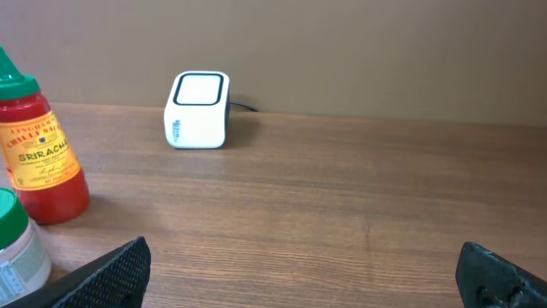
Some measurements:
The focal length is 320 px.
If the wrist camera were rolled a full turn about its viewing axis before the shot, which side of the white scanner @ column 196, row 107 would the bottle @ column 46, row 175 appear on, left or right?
Left
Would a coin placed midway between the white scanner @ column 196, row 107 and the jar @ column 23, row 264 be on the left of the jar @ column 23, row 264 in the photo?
No
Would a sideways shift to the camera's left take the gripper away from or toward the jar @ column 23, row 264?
Toward
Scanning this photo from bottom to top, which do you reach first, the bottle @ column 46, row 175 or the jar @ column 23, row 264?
The jar
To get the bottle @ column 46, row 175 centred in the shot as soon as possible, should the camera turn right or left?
Left
